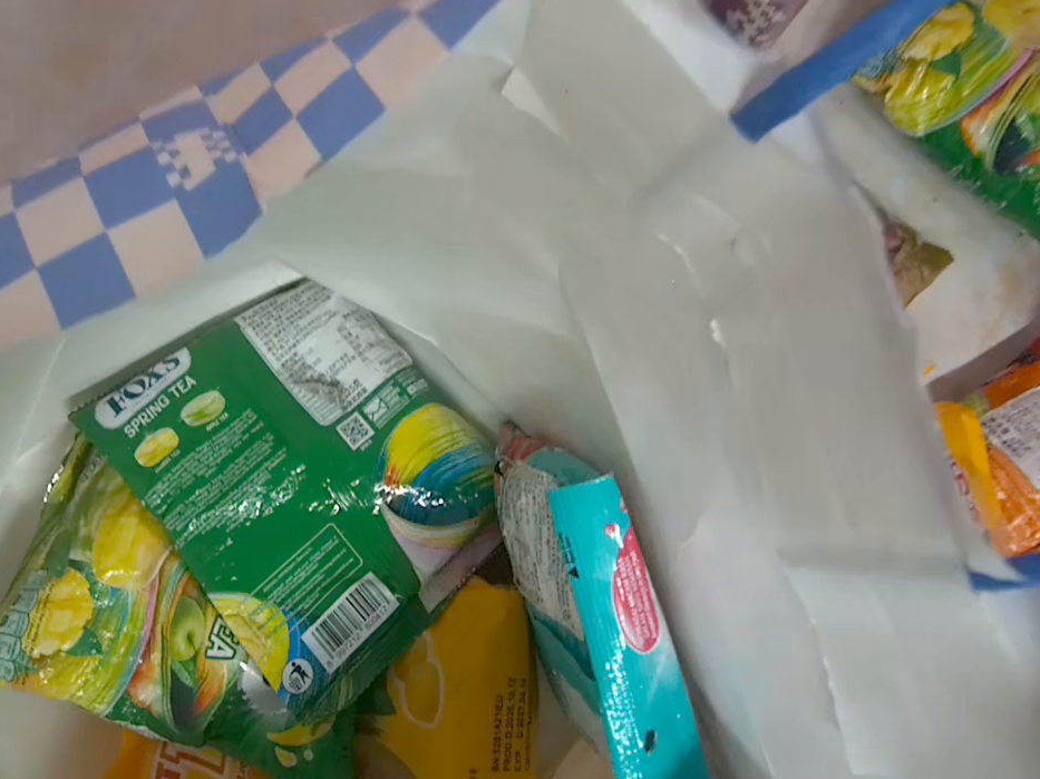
If the gripper traveled in a straight line from the camera to each object, which trip would be longer, the teal packet seen at (603, 640) or the green packet seen at (313, 478)?
Answer:
the green packet
Does nudging the green packet seen at (313, 478) on its right side, as the camera sees it, move it closer or farther, relative to the teal packet seen at (603, 640)?
Answer:
farther
Starting at the camera, which would the arm touch after the longer straight move, the teal packet seen at (603, 640) or the green packet seen at (313, 478)?
Answer:
the green packet
Which way would a fan aimed from the teal packet seen at (603, 640) at the green packet seen at (313, 478) push the air, right or left as seen by the camera?
Answer:
left
